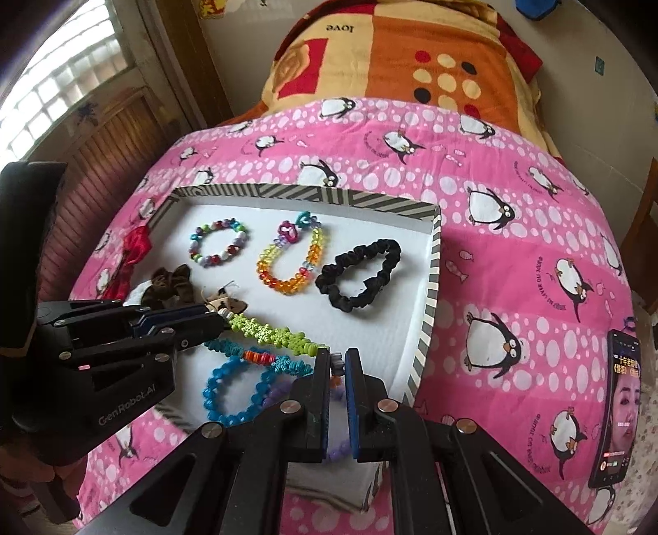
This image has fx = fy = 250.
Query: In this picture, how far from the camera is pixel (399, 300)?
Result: 0.193 m
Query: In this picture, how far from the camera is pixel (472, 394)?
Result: 0.150 m
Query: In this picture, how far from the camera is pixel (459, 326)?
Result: 0.176 m
